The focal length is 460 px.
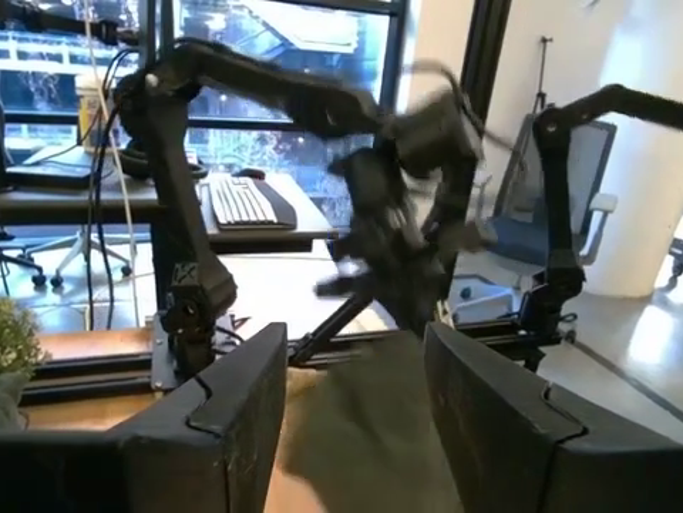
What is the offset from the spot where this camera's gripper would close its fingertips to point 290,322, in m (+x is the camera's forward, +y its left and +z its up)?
(0.717, 0.095, -0.099)

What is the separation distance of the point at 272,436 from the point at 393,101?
3.468 meters

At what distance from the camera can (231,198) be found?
121.5 centimetres

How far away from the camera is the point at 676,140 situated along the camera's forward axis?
2.722 m

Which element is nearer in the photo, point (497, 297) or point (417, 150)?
point (417, 150)

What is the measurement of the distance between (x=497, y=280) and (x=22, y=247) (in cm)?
290.3

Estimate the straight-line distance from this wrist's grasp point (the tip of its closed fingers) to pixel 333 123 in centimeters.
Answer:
37.3

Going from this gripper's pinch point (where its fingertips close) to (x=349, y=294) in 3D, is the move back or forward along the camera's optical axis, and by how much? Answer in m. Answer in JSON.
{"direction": "forward", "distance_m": 0.361}

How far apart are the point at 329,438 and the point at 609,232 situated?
3.002 metres

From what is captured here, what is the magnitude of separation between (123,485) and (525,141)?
2882mm

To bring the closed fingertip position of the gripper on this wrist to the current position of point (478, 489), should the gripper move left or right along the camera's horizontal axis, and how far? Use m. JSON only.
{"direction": "right", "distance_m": 0.020}

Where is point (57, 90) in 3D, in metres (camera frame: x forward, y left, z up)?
(2.767, 1.788, 1.045)

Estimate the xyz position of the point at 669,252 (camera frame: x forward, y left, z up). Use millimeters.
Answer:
(3284, -2231, 23)

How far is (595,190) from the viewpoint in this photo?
86.18 inches

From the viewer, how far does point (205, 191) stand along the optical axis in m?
1.293

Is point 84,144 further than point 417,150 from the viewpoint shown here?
Yes

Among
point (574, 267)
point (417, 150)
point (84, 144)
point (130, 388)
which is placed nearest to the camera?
point (417, 150)

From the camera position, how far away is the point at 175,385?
0.600 meters

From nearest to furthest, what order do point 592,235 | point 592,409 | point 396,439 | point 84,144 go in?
point 592,409 < point 396,439 < point 84,144 < point 592,235

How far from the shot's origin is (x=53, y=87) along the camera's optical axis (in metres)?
2.759

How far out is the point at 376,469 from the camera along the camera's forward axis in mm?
510

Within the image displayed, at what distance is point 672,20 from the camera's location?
2681 mm

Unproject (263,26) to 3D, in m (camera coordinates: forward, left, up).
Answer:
(3.126, 0.535, 1.573)

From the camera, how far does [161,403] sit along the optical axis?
0.065 meters

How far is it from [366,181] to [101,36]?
3.103ft

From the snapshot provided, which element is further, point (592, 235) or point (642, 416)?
point (592, 235)

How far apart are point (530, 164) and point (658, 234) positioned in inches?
40.02
